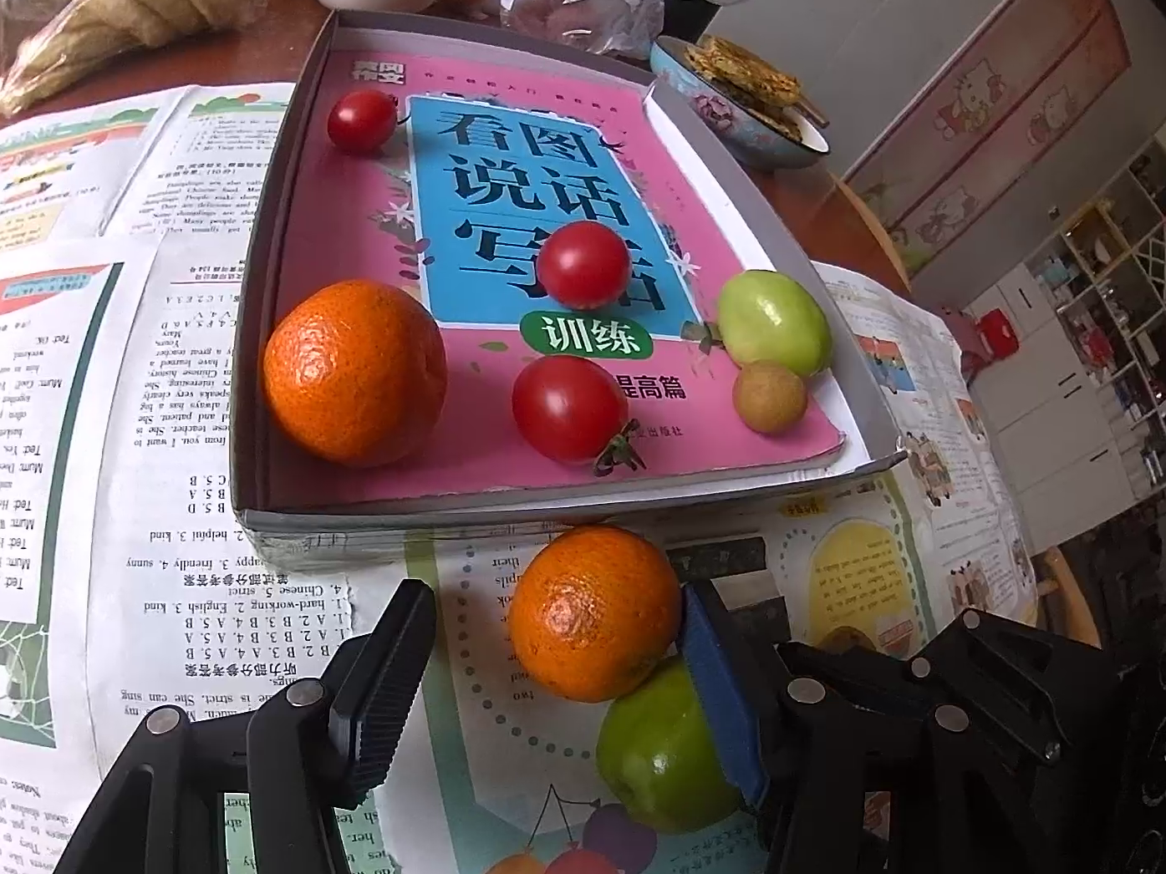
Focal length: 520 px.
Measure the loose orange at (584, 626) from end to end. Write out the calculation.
Actual size ≈ 3.9 cm
Edges: (542, 687), (645, 540)
Size in the image = √((645 − 542)² + (687 − 540)²) = 179 px
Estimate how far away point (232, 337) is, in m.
0.133
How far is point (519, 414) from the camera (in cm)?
13.2
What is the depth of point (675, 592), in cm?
11.0
